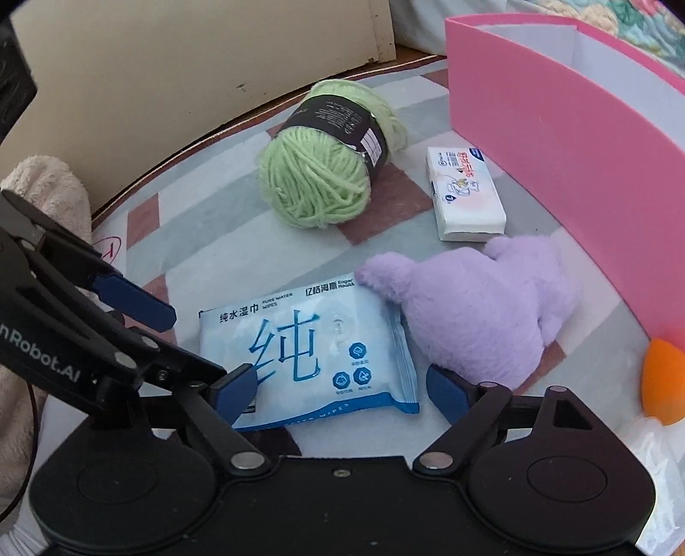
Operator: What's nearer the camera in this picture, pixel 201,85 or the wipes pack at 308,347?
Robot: The wipes pack at 308,347
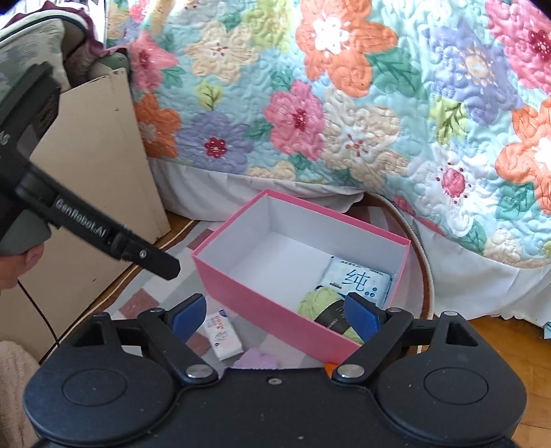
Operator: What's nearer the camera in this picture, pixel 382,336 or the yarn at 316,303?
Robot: Pixel 382,336
